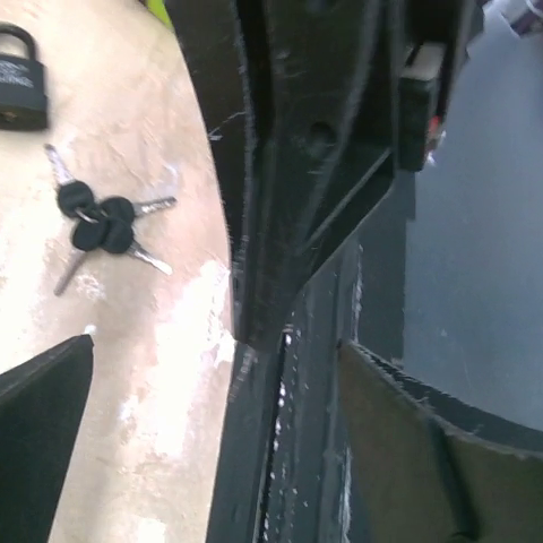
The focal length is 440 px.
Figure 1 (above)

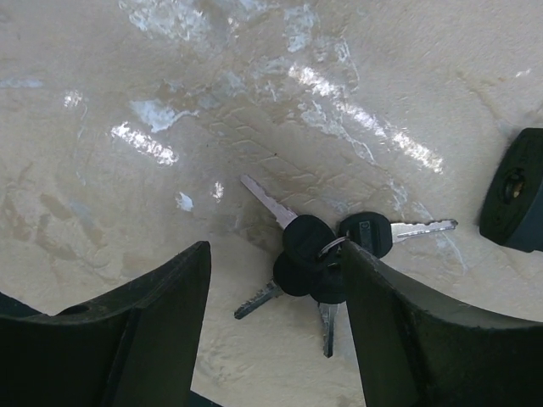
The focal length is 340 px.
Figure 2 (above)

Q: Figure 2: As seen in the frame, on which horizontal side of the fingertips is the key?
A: right
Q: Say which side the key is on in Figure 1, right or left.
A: left
